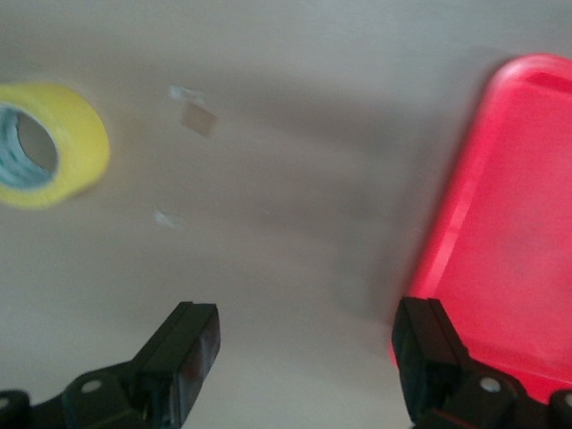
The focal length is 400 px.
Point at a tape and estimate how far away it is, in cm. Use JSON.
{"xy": [75, 129], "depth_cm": 35.0}
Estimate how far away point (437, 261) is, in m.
0.400
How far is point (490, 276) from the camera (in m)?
0.405
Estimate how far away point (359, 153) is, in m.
0.376
